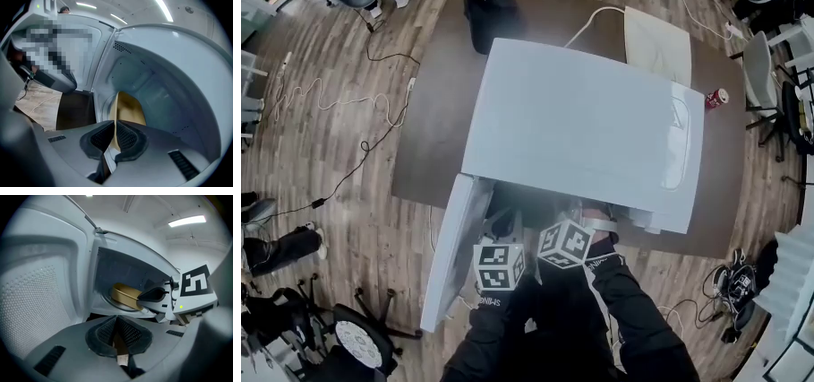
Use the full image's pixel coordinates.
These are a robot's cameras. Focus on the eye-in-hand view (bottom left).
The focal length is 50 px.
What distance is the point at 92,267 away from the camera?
0.11 meters

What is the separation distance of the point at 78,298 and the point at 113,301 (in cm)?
14.9

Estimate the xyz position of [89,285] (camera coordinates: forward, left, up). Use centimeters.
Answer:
(11.8, 6.3, 0.5)

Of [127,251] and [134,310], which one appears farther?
[134,310]

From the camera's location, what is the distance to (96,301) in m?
0.20

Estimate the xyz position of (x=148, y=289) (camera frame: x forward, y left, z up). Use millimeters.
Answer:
(163, -100, -5)

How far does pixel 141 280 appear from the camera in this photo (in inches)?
15.05

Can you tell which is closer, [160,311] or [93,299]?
[160,311]

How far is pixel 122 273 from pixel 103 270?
122mm

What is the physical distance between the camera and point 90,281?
0.12 m

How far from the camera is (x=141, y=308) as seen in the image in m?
0.18

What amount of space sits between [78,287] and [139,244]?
143 millimetres

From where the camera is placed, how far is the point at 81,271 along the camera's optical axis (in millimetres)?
84

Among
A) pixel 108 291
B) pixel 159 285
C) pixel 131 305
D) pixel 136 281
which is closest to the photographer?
pixel 159 285

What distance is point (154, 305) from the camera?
0.386 ft

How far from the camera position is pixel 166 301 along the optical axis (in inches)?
3.78

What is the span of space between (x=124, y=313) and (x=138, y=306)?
57 mm
